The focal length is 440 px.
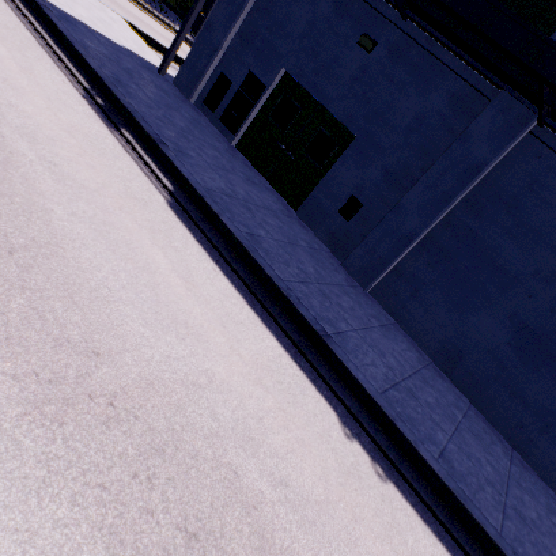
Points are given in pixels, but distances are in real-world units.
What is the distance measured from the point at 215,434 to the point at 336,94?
10028 millimetres

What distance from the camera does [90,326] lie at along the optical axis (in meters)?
4.02

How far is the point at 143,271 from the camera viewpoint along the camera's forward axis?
5382mm

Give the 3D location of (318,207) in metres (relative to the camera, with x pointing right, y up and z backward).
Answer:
(1.07, 1.77, -11.82)

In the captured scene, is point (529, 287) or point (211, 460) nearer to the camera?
point (211, 460)

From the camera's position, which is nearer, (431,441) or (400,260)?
(431,441)

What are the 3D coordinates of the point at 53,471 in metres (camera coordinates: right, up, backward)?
(-1.49, -1.28, -2.72)

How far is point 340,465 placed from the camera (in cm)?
489

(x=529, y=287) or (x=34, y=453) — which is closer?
(x=34, y=453)

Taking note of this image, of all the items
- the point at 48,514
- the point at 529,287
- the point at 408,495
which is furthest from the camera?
the point at 529,287

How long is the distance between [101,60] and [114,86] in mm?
1464

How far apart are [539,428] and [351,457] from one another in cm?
605

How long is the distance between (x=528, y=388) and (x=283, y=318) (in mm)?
5985

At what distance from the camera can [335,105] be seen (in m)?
11.7

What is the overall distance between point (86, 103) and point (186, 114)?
4.06 m

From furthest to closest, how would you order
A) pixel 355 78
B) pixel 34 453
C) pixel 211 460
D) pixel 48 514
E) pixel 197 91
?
pixel 197 91, pixel 355 78, pixel 211 460, pixel 34 453, pixel 48 514

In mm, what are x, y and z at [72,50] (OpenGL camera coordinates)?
(-4337, 4689, -9963)

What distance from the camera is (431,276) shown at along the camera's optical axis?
33.7 ft

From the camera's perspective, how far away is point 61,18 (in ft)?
36.4

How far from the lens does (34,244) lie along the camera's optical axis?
14.6 feet

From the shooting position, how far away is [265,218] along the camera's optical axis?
9.83 m

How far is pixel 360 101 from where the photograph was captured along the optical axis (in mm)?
11391

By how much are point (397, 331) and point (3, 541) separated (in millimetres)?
8982
